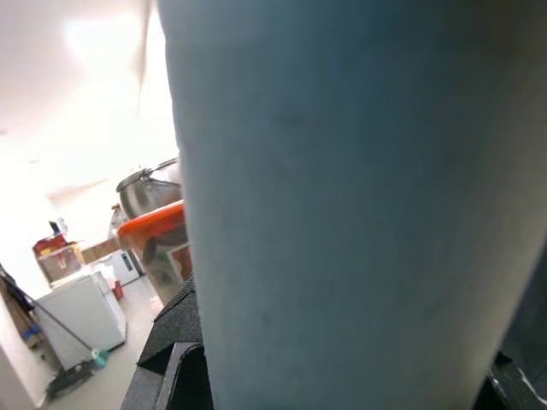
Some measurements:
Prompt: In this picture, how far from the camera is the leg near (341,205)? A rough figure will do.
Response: It's about 2 inches away.

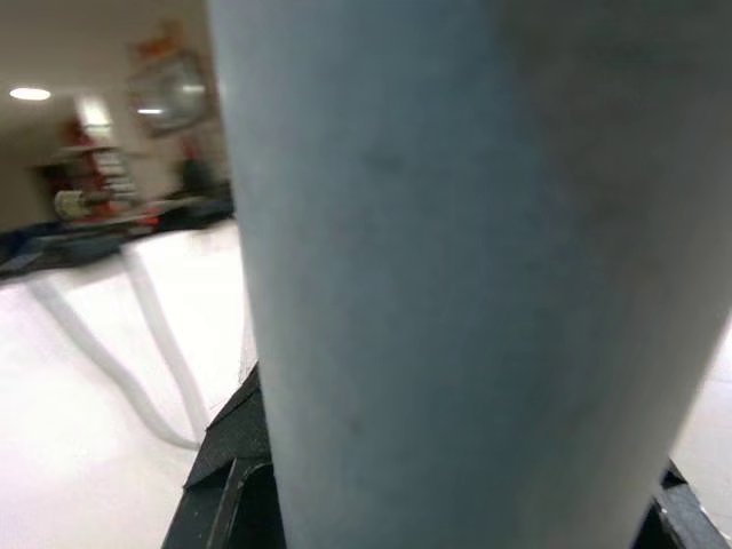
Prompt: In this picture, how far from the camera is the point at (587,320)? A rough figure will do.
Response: It's about 2 inches away.

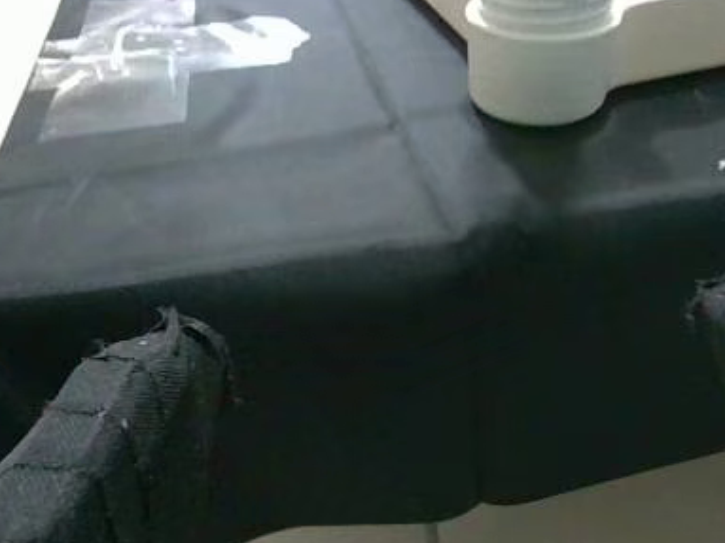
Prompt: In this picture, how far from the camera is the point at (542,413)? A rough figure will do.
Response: It's about 10 inches away.

